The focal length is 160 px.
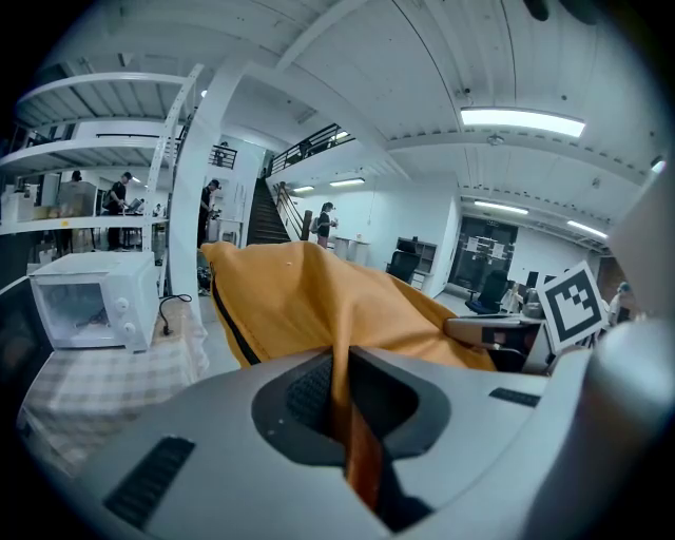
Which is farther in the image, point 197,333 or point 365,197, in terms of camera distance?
point 365,197

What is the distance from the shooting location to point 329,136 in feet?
11.286

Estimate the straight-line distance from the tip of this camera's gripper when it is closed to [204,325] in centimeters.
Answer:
186.5

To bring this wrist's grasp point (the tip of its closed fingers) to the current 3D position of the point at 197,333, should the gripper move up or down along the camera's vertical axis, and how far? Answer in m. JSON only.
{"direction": "down", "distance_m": 0.313}

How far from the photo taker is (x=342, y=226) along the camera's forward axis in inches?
181.36

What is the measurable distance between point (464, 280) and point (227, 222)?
21.454 ft

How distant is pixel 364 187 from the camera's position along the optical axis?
403.9 cm

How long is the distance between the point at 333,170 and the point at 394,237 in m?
2.374

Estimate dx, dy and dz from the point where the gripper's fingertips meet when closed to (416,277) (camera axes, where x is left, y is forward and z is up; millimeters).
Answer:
(-1415, 2725, -100)

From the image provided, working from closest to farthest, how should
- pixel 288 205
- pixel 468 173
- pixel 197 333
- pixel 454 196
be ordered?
pixel 197 333, pixel 468 173, pixel 454 196, pixel 288 205

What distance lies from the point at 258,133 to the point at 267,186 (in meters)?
2.556

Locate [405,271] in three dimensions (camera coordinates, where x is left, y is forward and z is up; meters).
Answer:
(-0.985, 2.314, -0.027)

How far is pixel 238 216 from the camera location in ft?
9.624

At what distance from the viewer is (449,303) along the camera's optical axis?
342.6cm

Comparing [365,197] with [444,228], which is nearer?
[444,228]

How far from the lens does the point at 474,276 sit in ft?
13.773

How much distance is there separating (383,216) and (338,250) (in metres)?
1.412

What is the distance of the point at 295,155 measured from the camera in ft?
14.936

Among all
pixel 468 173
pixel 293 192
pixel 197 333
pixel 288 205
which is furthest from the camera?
pixel 293 192

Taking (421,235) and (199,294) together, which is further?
(421,235)

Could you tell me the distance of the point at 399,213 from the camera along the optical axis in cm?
340.4

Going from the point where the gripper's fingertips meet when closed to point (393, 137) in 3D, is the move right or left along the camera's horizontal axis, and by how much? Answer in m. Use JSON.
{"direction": "right", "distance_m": 0.861}

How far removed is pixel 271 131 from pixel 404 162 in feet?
18.699

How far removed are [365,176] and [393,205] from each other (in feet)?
4.210

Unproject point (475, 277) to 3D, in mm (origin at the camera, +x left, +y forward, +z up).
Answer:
(-4264, 4173, -258)

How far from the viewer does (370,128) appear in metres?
1.891

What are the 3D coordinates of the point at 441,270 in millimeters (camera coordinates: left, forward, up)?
(-2320, 3315, -17)
